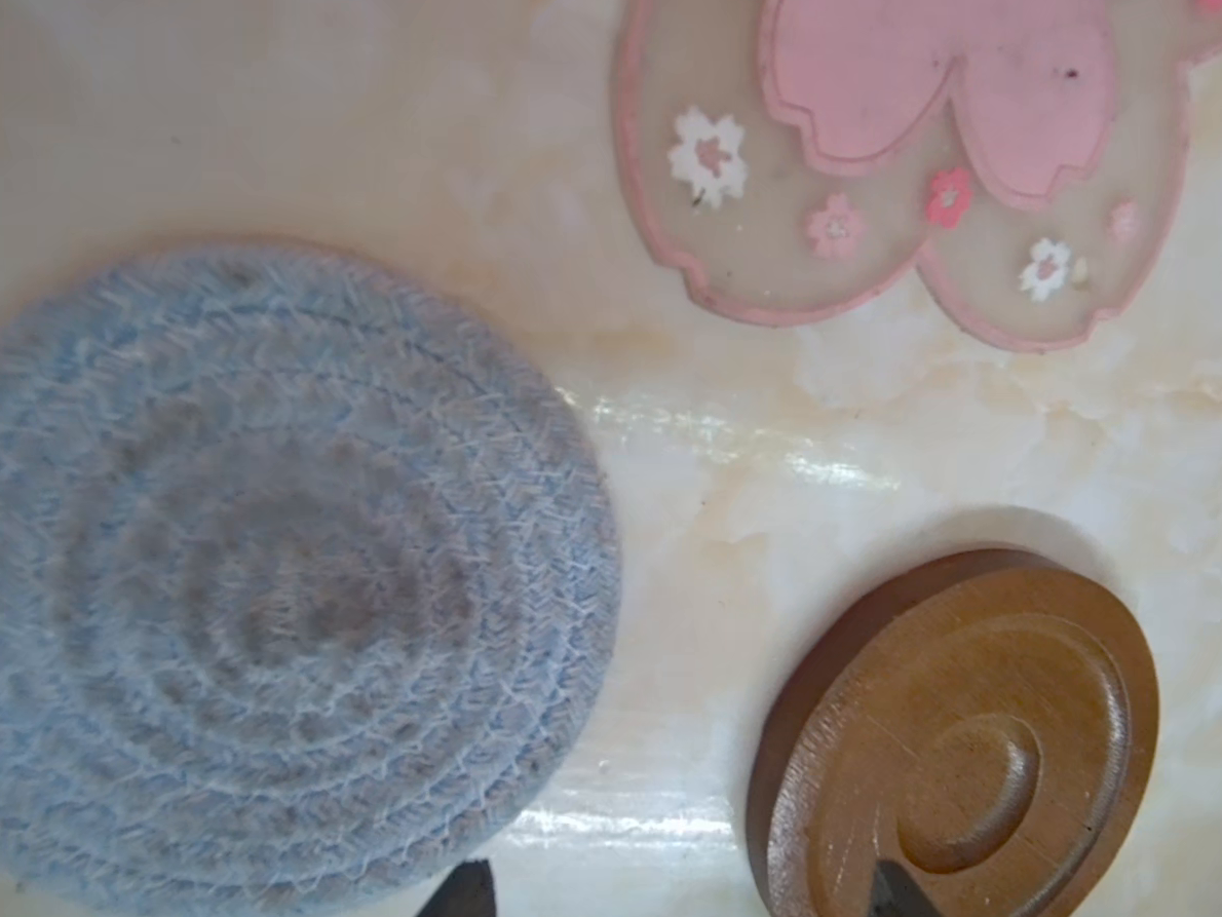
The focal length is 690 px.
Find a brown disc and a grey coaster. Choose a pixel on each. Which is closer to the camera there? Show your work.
Brown disc: pixel (964, 720), depth ≈ 15.9 cm
Grey coaster: pixel (245, 604), depth ≈ 10.8 cm
Comparison: 10.8 < 15.9
Closer: grey coaster
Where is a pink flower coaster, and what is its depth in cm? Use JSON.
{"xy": [916, 65], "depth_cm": 12.3}
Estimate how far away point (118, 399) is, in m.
0.096
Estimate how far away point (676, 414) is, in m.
0.127
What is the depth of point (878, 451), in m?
0.143
